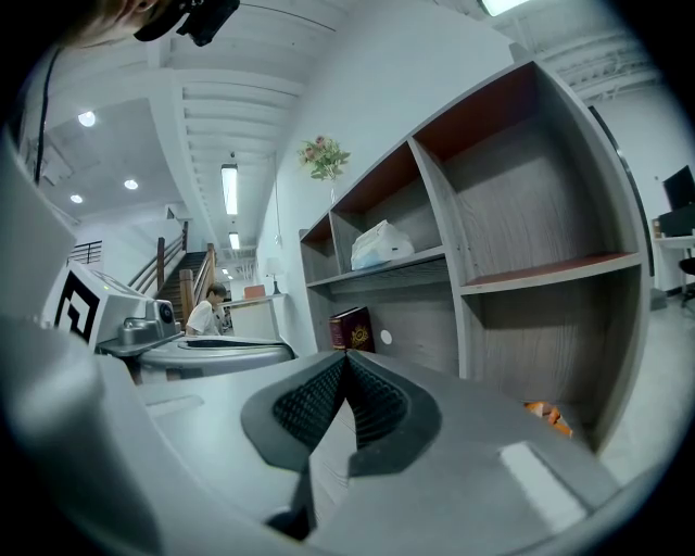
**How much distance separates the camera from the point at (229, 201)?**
202 centimeters

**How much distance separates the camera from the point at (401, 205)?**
42 centimeters

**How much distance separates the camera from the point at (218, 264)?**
364 centimeters

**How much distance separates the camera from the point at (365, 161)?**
51 centimeters

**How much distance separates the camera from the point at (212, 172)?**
171 centimeters

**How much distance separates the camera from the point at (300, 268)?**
120 centimeters

